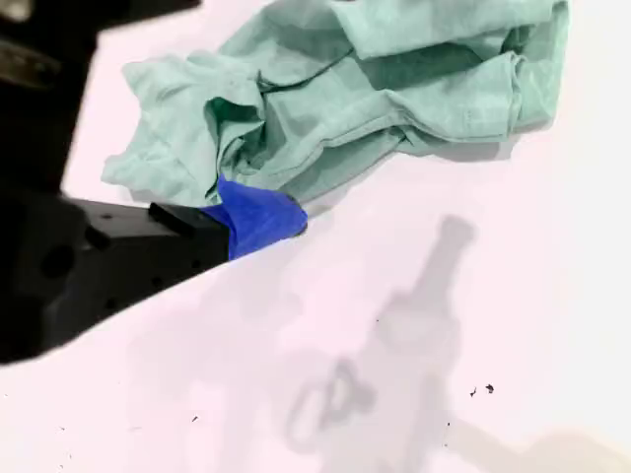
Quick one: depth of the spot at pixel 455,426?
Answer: 16.9 cm
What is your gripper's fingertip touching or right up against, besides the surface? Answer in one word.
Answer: Cloth
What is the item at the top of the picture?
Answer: A crumpled pale green cloth
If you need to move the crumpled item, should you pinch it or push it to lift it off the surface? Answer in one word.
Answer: Pinch
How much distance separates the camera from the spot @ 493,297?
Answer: 16.2 cm
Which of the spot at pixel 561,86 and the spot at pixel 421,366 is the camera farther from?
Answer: the spot at pixel 421,366
